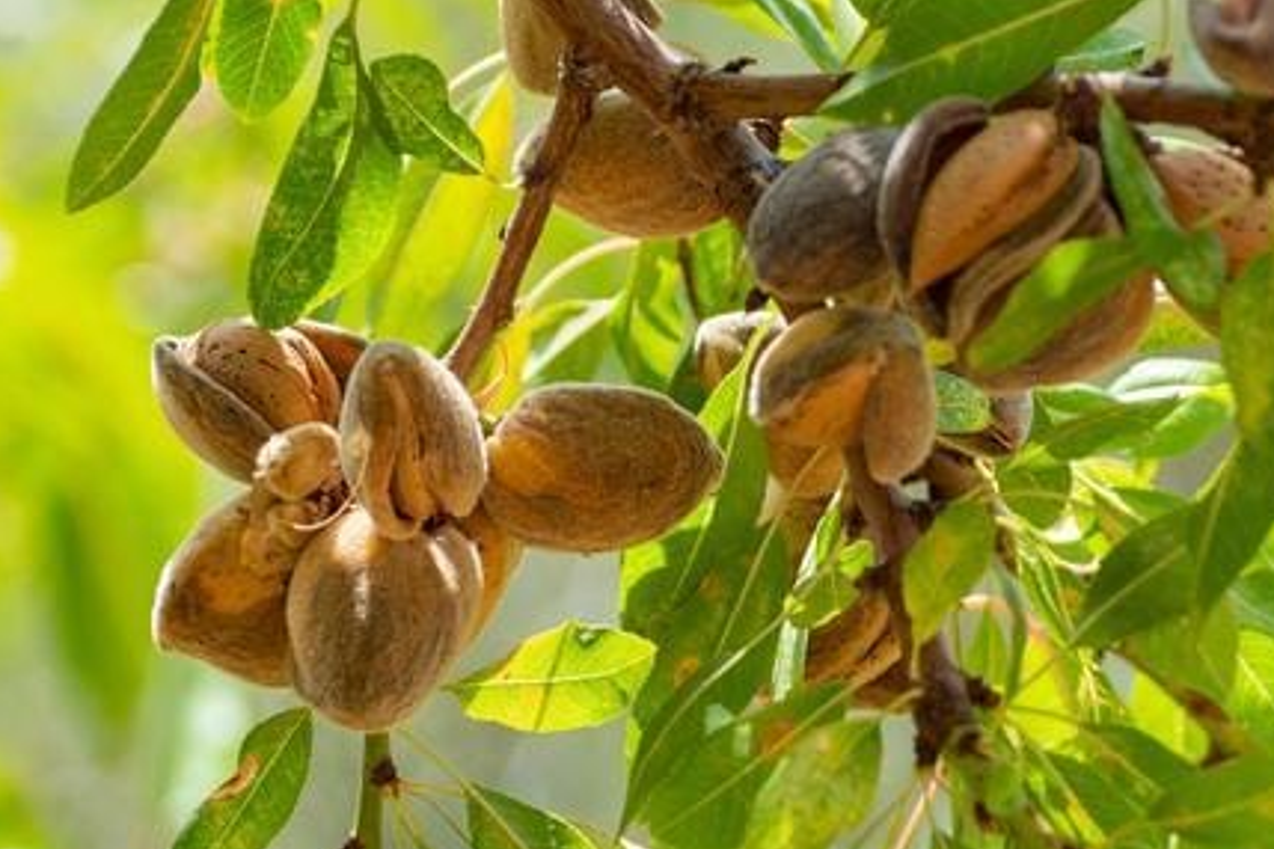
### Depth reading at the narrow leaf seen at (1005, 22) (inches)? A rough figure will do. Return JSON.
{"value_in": 27}

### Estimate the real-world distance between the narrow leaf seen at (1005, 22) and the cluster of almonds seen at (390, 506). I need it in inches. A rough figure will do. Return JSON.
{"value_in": 5}

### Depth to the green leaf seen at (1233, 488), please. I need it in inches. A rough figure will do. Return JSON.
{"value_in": 27}

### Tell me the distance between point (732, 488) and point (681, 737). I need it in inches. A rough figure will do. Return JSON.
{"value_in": 2}

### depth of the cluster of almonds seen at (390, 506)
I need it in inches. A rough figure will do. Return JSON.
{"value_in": 29}

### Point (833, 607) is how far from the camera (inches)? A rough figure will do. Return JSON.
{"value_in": 30}

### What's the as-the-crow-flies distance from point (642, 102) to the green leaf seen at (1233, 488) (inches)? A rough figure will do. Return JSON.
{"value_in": 5}

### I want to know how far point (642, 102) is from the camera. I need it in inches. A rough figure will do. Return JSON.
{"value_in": 30}

